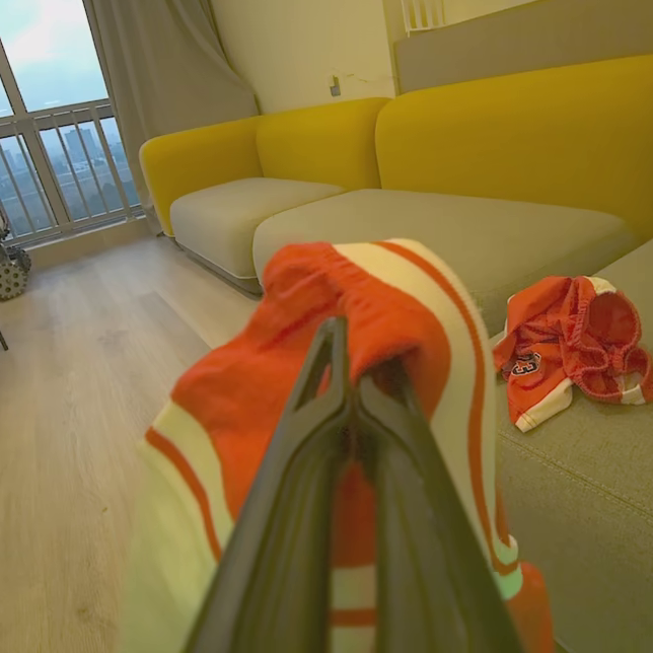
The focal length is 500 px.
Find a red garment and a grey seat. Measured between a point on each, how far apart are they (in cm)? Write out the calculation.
Red garment: pixel (569, 345), depth ≈ 56.2 cm
Grey seat: pixel (506, 243), depth ≈ 106.8 cm
Difference across the image ≈ 16.2 cm
Depth difference = 106.8 - 56.2 = 50.6 cm
Distance = √(difference across the image² + depth difference²) = √(16.2² + 50.6²) = 53.1 cm
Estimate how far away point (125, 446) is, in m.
1.248
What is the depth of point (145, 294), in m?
2.355
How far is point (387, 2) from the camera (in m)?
2.142
